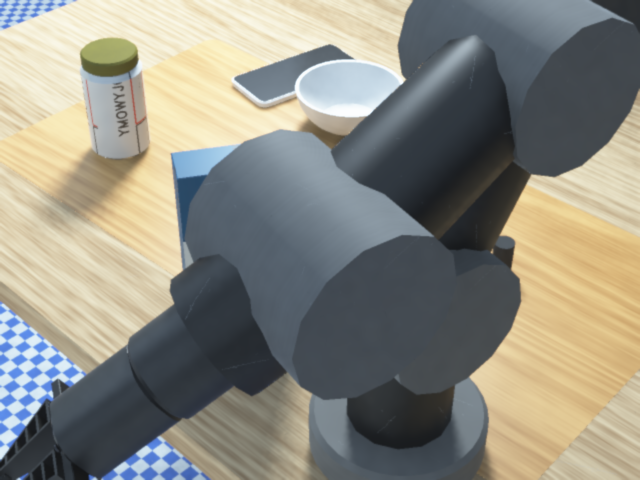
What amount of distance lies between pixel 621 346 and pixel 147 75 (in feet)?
2.078

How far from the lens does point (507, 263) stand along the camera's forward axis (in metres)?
0.951

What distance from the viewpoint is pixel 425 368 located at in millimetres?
675

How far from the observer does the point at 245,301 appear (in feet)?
1.757

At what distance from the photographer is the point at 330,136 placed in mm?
1134

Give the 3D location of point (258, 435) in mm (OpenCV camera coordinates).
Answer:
(-47, 150, 813)

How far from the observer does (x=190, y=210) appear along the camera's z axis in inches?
22.53

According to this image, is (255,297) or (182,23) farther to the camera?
(182,23)

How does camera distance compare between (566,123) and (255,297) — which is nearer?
(255,297)

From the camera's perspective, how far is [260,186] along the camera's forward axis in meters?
0.546

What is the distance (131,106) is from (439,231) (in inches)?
21.92

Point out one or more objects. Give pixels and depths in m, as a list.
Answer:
- jar (114, 98): 1.046 m

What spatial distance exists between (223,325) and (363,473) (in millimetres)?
252

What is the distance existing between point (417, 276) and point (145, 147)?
624 millimetres

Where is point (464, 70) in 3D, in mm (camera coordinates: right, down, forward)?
(81, -95, 595)

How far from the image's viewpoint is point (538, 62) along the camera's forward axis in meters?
0.581

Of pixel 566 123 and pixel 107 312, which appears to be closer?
pixel 566 123

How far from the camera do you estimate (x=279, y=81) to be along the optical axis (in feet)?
3.959
